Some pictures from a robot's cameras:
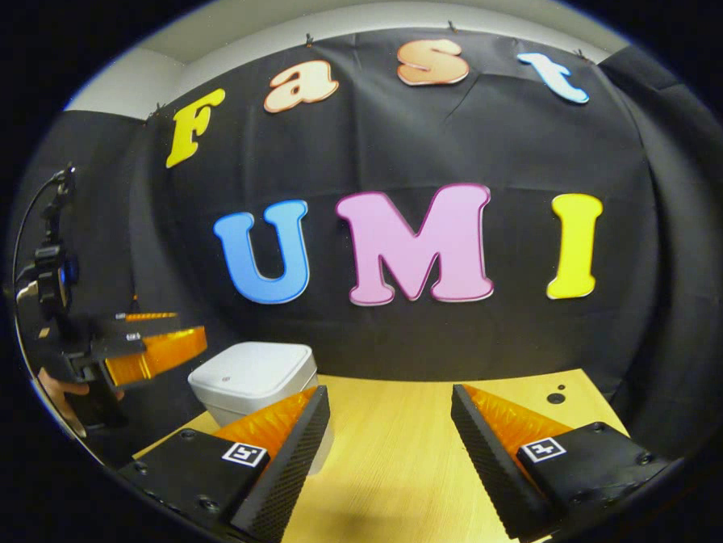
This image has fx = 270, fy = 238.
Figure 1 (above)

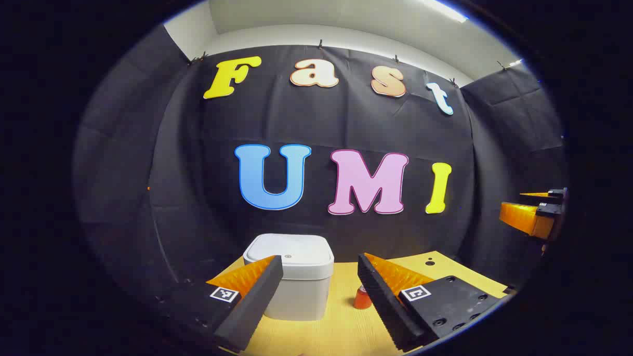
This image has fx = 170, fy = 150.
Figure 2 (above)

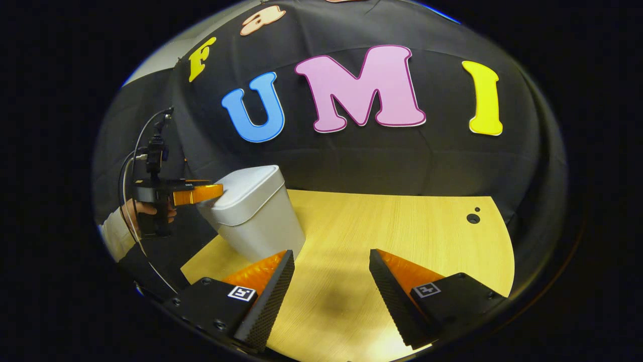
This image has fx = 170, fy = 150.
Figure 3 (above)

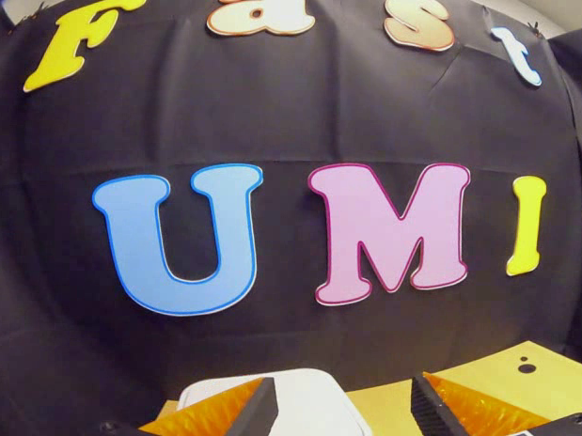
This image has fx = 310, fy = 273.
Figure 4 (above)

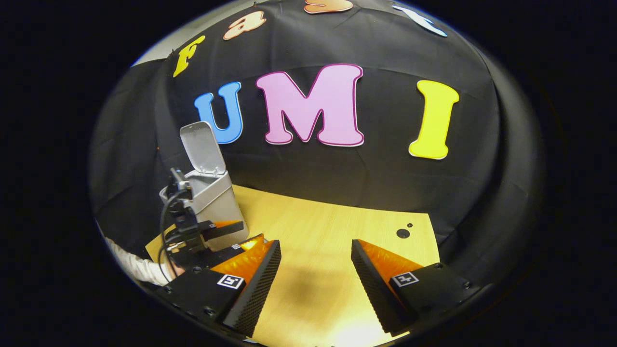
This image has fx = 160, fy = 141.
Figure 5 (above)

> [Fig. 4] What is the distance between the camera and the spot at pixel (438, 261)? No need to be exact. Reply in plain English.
Relative to the camera, the spot at pixel (438, 261) sits at a depth of 593 mm.
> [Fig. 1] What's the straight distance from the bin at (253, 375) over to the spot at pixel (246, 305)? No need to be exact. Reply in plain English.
Measured point to point, the bin at (253, 375) and the spot at pixel (246, 305) are 455 mm apart.
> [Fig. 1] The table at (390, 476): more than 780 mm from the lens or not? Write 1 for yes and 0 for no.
0
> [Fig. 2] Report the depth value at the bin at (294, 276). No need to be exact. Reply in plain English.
Looking through the camera, the bin at (294, 276) is about 327 mm away.
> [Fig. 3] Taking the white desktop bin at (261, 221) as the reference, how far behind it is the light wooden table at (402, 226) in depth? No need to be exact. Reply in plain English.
Depth-wise, the light wooden table at (402, 226) exceeds the white desktop bin at (261, 221) by 163 mm.
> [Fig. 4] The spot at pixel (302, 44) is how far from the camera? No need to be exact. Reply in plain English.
The distance from the camera to the spot at pixel (302, 44) is 550 mm.
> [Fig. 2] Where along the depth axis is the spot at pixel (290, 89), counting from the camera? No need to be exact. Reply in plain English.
The spot at pixel (290, 89) has a depth from the camera of 681 mm.
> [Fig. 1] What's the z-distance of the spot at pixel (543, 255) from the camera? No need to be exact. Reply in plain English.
The z-distance from the camera to the spot at pixel (543, 255) is 496 mm.
